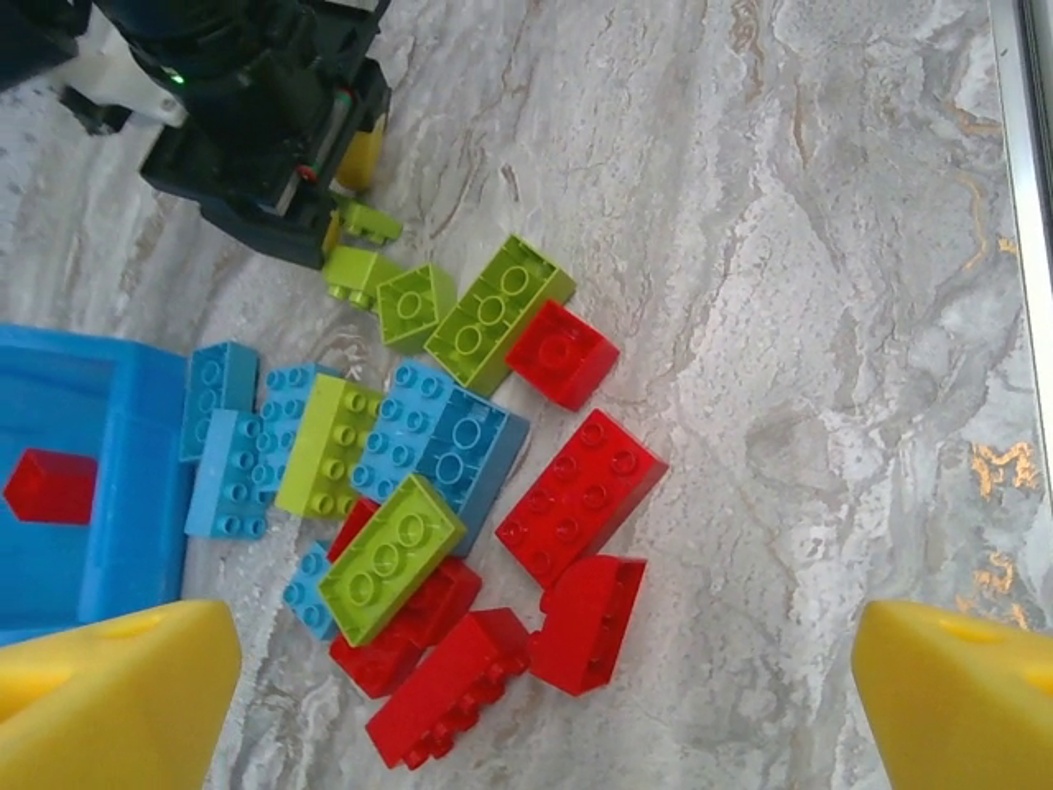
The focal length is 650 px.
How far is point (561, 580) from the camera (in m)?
0.222
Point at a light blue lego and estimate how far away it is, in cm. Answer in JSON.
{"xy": [224, 369], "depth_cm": 35.1}
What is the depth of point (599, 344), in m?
0.245
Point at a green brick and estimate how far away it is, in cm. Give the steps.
Location: (415, 300)
Edges: (383, 342), (437, 267)
Size in pixels = √((437 - 383)² + (342 - 267)²) = 92 px
Real size ≈ 4.2 cm
Depth = focal length · real size / size in pixels = 650 · 4.2 / 92 = 29.7 cm
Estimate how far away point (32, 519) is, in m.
0.367
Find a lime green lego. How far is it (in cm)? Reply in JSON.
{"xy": [415, 530], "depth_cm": 25.4}
